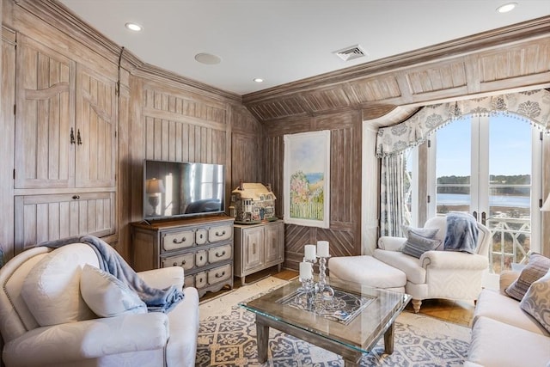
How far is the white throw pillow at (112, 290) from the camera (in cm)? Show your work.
Opposite edges: (86, 264), (145, 313)
Actual span ≈ 42.8 cm
Span in pixels = √((145 - 86)² + (313 - 264)²) = 77 px
Focal length ≈ 280 px
Depth = focal length × actual span / span in pixels = 280 × 42.8 / 77 = 155.6 cm
